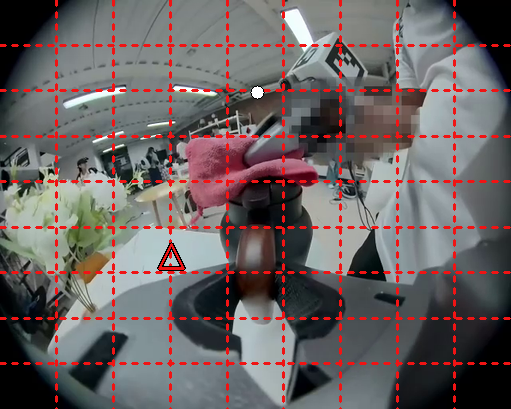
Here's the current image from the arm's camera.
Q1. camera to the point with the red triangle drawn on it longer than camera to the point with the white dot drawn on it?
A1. no

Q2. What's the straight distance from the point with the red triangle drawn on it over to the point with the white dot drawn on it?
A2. 427.1 centimetres

